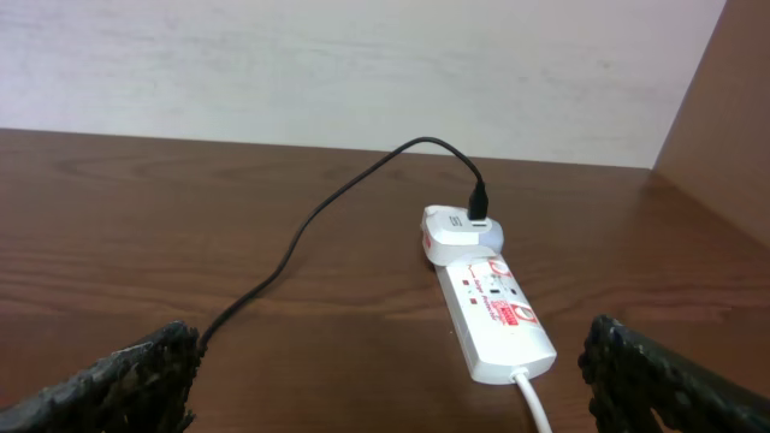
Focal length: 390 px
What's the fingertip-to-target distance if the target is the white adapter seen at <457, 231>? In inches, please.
10 in
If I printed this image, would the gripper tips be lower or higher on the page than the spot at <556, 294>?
lower
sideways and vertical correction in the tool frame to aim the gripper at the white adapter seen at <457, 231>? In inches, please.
right: 3 in / down: 3 in
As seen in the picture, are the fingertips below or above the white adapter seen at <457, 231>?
below
